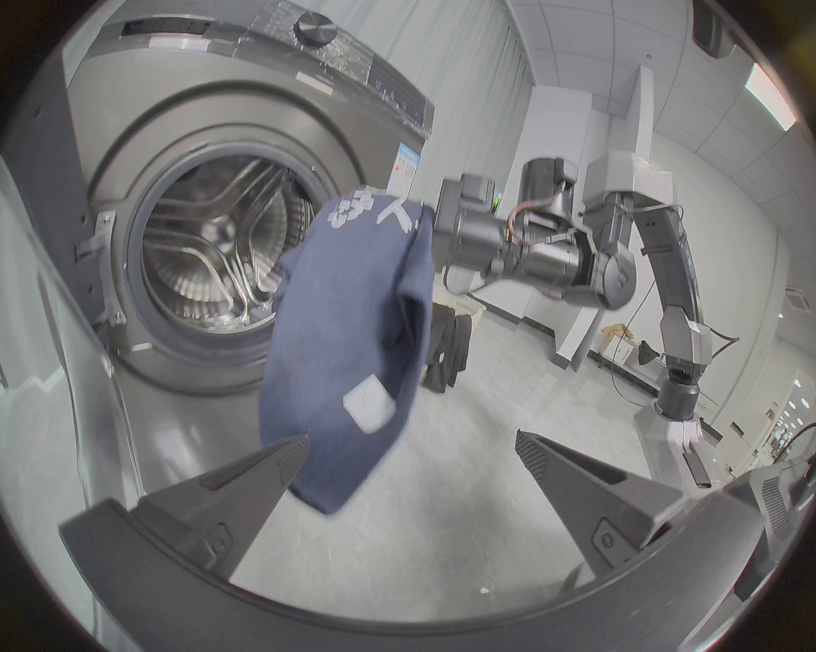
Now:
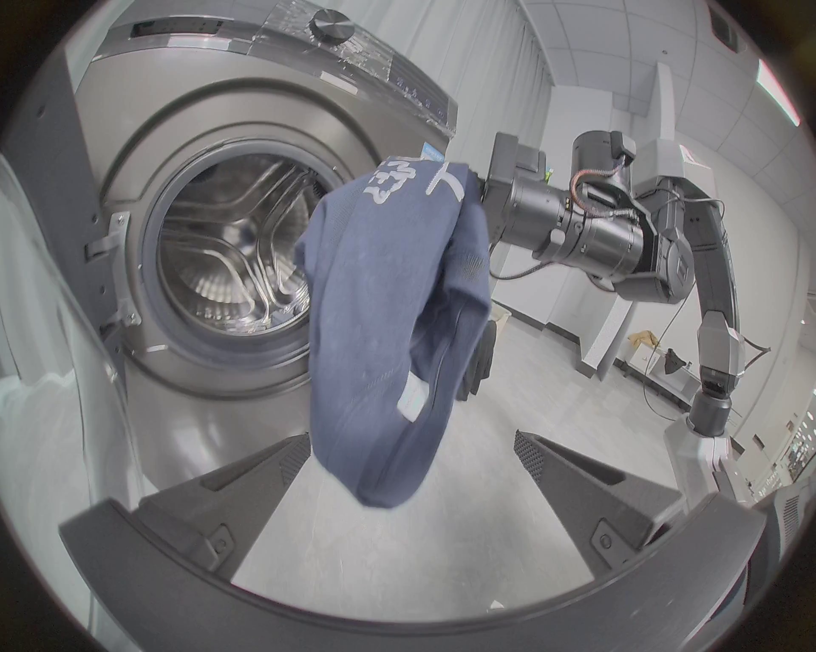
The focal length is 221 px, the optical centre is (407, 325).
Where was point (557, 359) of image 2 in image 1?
[533, 352]
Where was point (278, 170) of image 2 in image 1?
[256, 167]
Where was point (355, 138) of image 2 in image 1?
[333, 138]
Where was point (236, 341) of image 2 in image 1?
[216, 339]
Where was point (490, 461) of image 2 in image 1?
[468, 450]
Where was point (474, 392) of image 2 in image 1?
[452, 384]
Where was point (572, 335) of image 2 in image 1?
[547, 329]
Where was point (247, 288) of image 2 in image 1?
[226, 285]
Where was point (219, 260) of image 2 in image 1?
[197, 258]
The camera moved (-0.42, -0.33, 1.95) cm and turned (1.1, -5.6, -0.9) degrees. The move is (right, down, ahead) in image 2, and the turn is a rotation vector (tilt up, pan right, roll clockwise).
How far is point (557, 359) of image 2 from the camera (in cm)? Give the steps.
In image 1: (533, 352)
Lens distortion: too large to triangulate
Depth by eye ≈ 157.9 cm
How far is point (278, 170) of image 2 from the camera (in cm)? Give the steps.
In image 1: (256, 167)
Lens distortion: too large to triangulate
Depth by eye ≈ 41.4 cm
